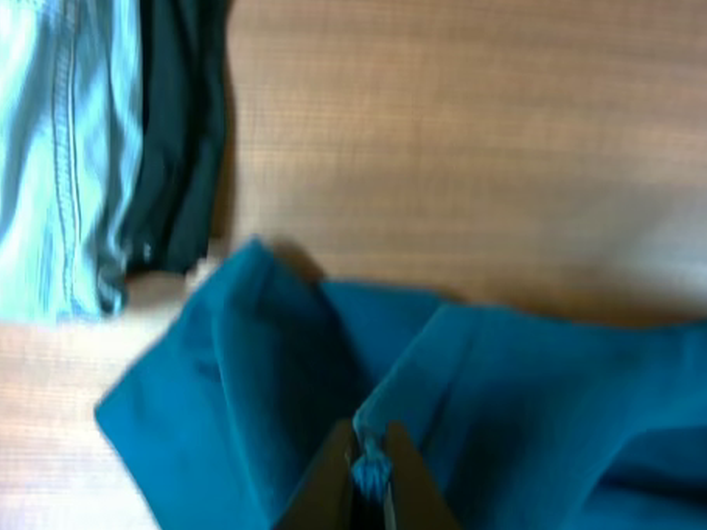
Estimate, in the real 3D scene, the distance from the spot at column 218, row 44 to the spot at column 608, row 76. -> about 26 centimetres
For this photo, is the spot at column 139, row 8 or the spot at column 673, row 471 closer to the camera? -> the spot at column 139, row 8
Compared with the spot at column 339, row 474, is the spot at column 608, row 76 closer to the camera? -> no
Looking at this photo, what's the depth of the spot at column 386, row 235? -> about 34 centimetres
